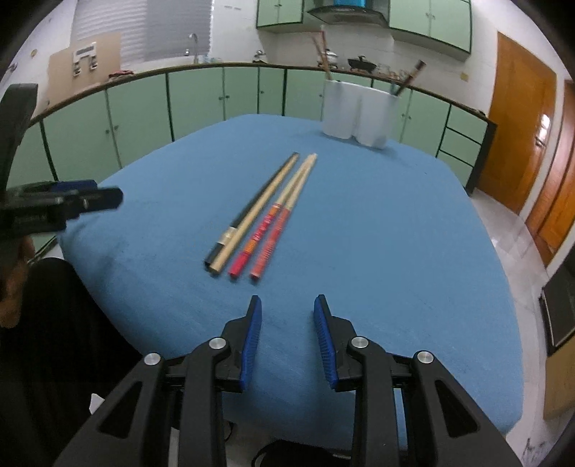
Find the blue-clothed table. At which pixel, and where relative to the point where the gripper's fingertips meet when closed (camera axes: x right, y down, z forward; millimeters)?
(395, 252), offset (93, -30, 46)

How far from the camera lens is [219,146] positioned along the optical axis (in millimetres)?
344

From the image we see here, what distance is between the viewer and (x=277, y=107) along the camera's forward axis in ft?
6.70

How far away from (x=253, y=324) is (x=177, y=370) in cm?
4.2

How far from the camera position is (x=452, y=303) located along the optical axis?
13.7 centimetres

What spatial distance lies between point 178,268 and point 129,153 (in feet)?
4.68

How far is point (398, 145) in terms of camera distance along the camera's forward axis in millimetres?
448

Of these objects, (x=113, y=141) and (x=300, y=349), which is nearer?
(x=300, y=349)

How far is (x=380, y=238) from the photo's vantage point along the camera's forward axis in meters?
0.19

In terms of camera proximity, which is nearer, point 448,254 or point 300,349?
point 300,349

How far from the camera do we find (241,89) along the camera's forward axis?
1.52 m

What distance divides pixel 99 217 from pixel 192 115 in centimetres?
151.9

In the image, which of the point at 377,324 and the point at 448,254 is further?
the point at 448,254

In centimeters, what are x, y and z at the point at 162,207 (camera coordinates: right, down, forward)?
(-13.2, -4.0, 20.4)

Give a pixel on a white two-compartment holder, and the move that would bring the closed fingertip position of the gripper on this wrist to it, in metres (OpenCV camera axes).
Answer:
(359, 115), offset (0.144, -0.296, 0.241)

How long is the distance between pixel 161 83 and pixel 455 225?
5.329ft

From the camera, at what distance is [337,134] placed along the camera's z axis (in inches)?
16.25

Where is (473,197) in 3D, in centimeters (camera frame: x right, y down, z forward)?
(181.5, -46.5, 154.1)

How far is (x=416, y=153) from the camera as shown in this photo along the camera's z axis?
16.78 inches
